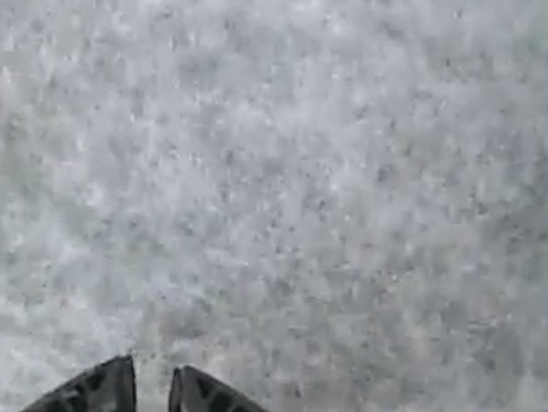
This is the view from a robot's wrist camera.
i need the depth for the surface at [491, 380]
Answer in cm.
~14.5 centimetres.
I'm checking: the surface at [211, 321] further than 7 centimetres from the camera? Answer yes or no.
Yes.
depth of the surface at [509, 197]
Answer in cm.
~15.1 centimetres.
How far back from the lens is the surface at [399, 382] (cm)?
~14.2 centimetres.
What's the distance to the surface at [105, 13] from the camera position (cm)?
~14.6 centimetres.
